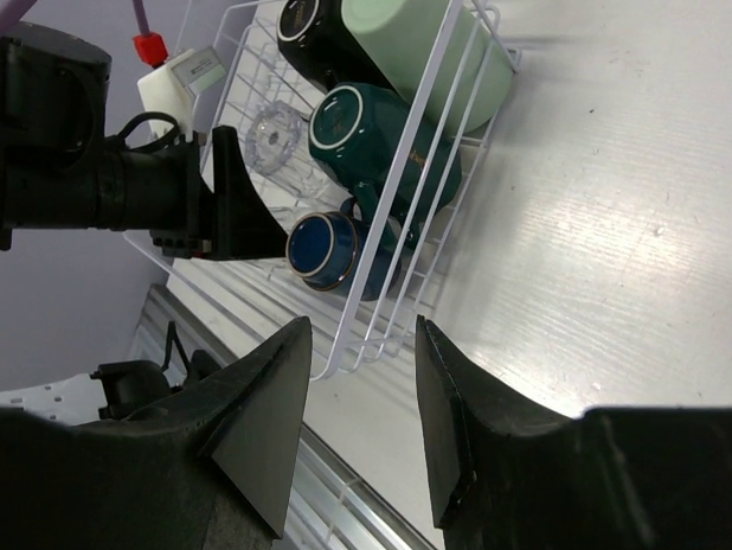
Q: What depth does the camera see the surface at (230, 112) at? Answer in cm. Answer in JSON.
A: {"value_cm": 67.1}
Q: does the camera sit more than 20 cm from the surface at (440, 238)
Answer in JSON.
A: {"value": true}
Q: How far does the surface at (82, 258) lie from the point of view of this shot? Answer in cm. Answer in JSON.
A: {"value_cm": 67.3}
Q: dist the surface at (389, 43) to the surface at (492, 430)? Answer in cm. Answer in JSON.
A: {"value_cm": 29.2}
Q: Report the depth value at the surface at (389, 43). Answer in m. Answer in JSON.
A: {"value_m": 0.297}
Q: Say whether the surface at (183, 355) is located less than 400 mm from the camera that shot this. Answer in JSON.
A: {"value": false}
